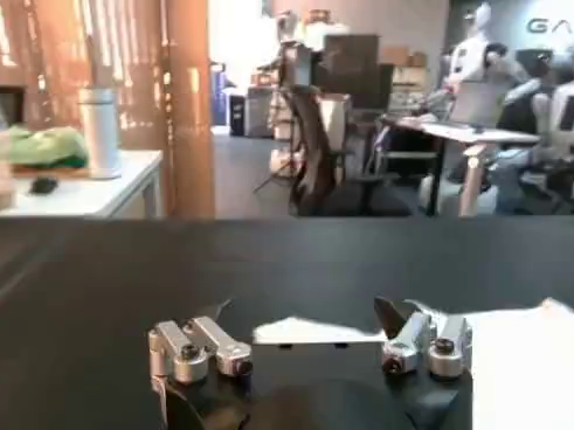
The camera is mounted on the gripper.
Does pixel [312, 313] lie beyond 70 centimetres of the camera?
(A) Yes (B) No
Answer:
(B) No
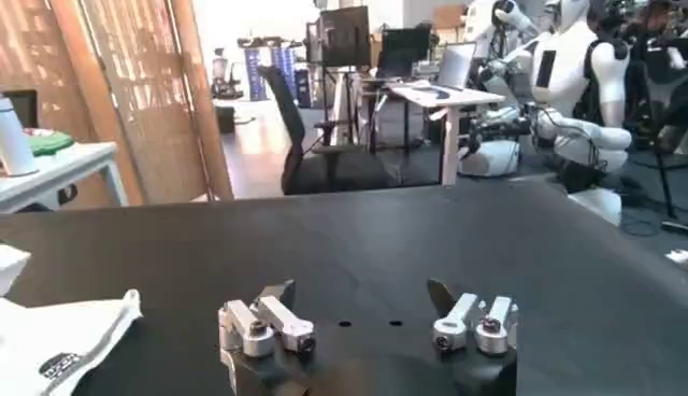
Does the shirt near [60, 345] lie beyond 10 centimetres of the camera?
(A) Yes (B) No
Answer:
(A) Yes
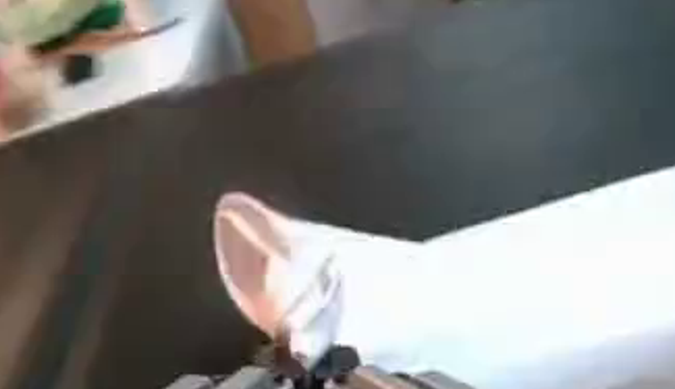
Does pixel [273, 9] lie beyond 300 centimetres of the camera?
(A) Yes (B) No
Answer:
(B) No
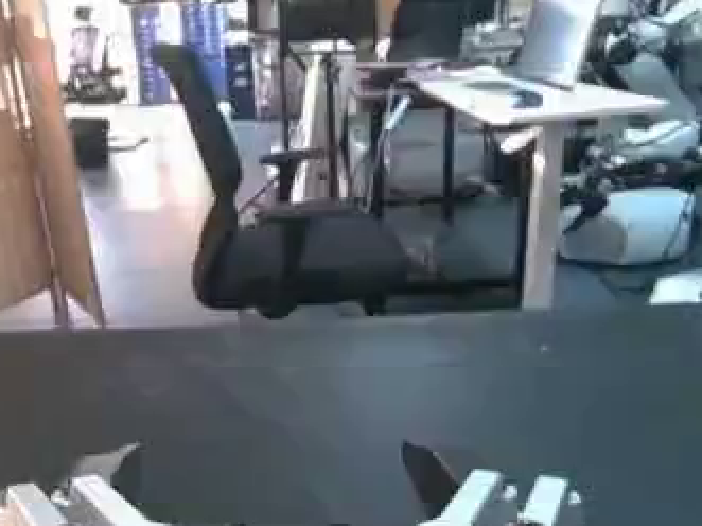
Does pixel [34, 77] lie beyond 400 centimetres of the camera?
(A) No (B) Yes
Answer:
(A) No
